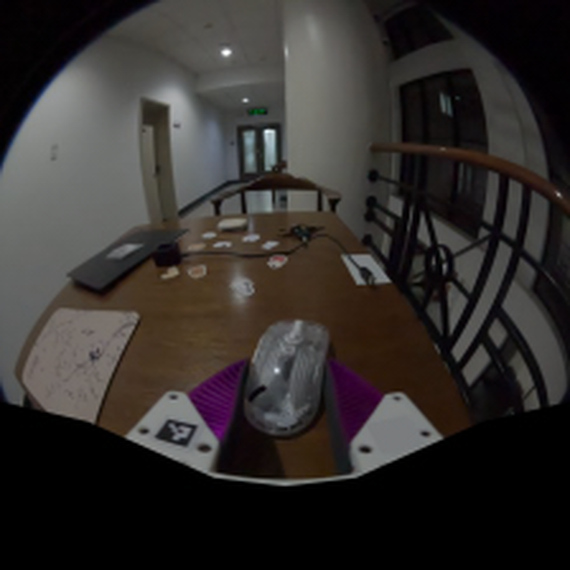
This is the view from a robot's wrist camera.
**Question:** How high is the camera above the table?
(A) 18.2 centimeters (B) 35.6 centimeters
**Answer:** A

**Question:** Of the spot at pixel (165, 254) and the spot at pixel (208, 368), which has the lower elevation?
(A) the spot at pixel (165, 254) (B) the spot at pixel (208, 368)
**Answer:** B

